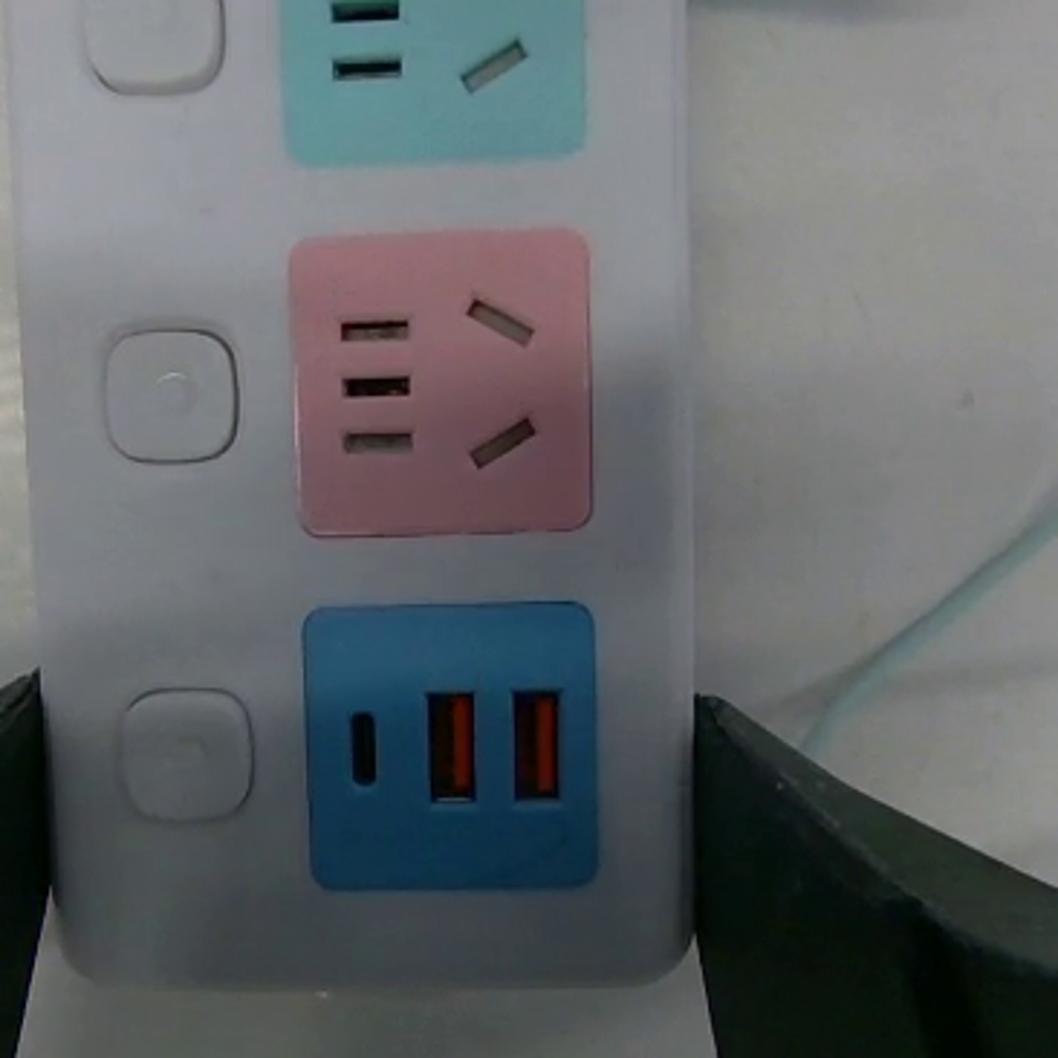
<question>Give the 3D distance separating the white power strip @ [342, 426] and the blue USB panel @ [449, 747]. Use meters. No need to be exact.</question>
<answer>Around 0.04 meters.</answer>
<question>the blue USB panel, width
Use meters. No need to be exact.</question>
<answer>Around 0.03 meters.</answer>
<question>For this image, determine the depth of the blue USB panel. Use meters. No need to be exact.</question>
<answer>Around 0.13 meters.</answer>
